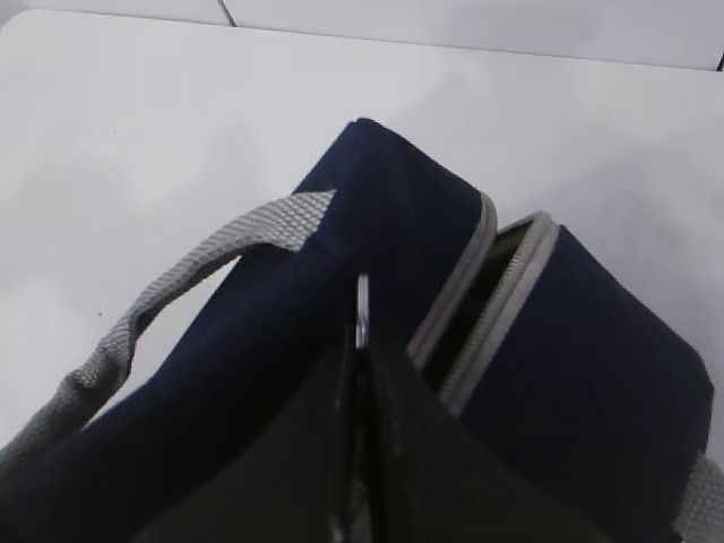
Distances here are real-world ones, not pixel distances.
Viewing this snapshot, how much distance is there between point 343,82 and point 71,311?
0.936 feet

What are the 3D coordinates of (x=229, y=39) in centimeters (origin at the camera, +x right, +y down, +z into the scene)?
(-13.0, -20.4, 53.8)

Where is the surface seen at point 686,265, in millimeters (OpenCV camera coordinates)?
(192, 9, 335)

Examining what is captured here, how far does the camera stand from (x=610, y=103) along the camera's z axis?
399 millimetres

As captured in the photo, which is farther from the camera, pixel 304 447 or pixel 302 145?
pixel 302 145

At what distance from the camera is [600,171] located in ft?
1.24

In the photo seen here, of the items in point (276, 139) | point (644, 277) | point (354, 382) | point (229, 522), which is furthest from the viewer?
point (276, 139)

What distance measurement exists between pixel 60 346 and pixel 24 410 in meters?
0.05

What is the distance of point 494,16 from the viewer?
1.367 ft

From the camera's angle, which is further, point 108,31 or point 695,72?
point 108,31

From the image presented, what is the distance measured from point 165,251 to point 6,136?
25.5cm

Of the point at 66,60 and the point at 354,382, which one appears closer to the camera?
the point at 354,382

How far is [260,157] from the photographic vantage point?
462 millimetres

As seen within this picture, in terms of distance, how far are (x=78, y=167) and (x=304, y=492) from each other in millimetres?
520

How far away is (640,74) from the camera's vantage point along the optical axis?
0.40 meters

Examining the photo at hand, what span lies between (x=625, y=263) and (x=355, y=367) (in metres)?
0.29

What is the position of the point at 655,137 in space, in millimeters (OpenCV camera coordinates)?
(197, -77, 378)

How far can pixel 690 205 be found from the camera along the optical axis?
0.35m

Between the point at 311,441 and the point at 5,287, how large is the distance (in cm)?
47.6

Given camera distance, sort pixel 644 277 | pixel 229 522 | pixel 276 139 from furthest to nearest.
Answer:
pixel 276 139, pixel 644 277, pixel 229 522

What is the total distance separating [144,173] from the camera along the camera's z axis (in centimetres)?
48.5

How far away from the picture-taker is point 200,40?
548mm

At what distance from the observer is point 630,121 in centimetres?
38.8
